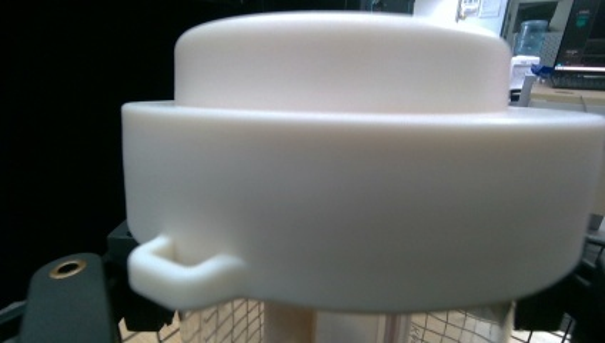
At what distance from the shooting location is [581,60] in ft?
4.322

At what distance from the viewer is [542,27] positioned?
3.373m

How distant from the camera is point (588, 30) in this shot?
1290 millimetres

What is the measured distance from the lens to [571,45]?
1.327 meters

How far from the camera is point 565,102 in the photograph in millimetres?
1075

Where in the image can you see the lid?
(357,172)

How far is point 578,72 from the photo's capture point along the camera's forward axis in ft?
4.335

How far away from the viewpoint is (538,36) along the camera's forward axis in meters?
3.399

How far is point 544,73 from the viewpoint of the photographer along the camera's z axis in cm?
140.7
